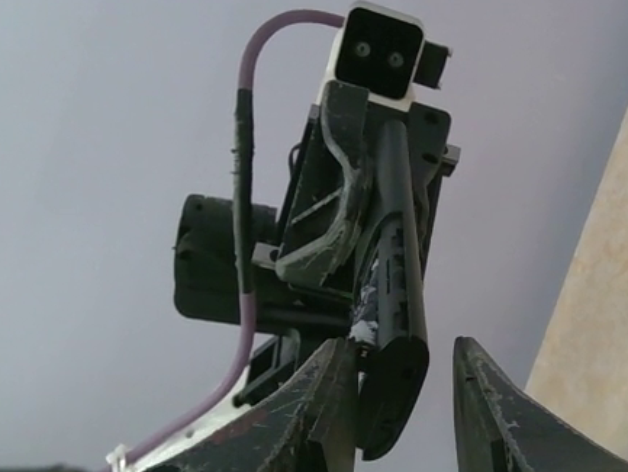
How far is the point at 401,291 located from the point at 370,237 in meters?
0.044

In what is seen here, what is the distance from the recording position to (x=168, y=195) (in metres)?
0.734

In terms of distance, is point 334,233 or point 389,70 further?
point 389,70

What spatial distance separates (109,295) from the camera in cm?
73.6

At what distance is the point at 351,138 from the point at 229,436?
0.667ft

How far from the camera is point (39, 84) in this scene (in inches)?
28.40

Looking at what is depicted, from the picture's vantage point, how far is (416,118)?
299 millimetres

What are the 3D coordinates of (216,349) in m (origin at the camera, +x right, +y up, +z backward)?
(-0.108, -0.131, -0.745)

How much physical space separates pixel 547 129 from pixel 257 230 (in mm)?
515

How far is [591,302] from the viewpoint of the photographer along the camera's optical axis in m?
0.628

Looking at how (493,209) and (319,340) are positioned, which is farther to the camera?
(493,209)

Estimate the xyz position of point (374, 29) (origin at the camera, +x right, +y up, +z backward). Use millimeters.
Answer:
(33, 107, -329)

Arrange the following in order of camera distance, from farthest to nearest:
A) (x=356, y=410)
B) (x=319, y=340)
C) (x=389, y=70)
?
(x=319, y=340) → (x=389, y=70) → (x=356, y=410)

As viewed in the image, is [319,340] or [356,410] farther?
[319,340]

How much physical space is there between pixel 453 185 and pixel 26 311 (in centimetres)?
49.7

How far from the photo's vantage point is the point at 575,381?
610mm

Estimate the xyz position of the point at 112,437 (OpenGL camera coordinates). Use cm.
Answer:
(-22.4, -22.9, -74.4)

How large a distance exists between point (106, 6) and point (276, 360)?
1.637 ft

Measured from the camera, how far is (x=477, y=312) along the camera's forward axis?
75.9 cm

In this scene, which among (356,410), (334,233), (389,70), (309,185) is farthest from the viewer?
(389,70)

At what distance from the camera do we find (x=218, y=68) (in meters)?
0.729

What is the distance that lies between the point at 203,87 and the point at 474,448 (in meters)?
0.678

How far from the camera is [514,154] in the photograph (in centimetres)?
75.1
